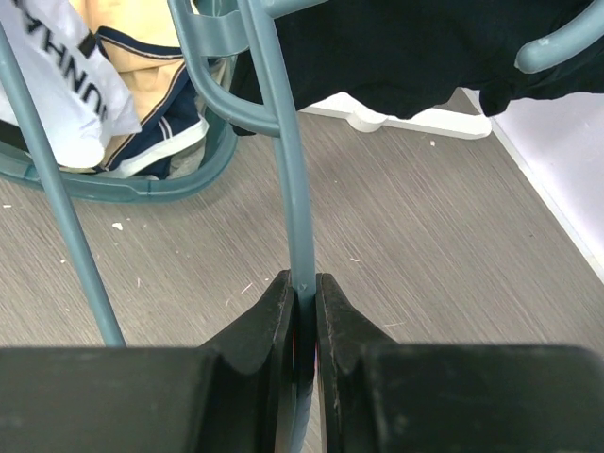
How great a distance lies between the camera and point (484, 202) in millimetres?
576

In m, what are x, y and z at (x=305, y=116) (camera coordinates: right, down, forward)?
(0.005, -0.143, 0.533)

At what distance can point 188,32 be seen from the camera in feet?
0.351

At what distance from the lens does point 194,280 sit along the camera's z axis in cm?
45.0

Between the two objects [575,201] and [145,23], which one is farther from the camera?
[575,201]

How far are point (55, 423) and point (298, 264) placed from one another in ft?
0.277

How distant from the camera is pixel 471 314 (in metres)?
0.527

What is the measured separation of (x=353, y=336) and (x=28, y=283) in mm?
430

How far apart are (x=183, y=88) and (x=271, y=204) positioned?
16.0cm

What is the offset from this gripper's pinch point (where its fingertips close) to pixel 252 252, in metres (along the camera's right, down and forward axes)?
(-0.058, 0.010, 0.324)

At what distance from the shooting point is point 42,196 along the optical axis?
431 mm

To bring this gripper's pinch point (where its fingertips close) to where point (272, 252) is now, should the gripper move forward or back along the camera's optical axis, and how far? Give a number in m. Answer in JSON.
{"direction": "forward", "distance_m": 0.330}

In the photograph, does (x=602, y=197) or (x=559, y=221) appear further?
(x=559, y=221)

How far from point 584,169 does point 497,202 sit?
12.5cm

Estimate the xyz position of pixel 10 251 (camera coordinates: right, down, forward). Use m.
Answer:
(-0.291, 0.025, 0.411)

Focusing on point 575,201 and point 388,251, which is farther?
point 575,201

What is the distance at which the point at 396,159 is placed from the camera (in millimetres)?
554

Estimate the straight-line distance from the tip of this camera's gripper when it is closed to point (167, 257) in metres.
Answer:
0.333

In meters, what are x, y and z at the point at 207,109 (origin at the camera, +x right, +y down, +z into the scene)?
(-0.107, -0.133, 0.467)

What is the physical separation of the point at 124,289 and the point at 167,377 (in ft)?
1.433

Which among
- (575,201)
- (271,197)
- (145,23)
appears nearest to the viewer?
(145,23)

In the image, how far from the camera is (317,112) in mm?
533

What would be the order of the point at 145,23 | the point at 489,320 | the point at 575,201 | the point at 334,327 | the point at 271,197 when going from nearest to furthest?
the point at 334,327 → the point at 145,23 → the point at 271,197 → the point at 489,320 → the point at 575,201

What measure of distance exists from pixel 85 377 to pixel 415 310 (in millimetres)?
511

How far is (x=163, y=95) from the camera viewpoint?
16.29 inches

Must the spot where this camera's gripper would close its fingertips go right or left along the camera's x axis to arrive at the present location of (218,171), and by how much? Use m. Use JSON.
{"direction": "left", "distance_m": 0.082}

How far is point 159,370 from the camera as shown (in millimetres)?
33
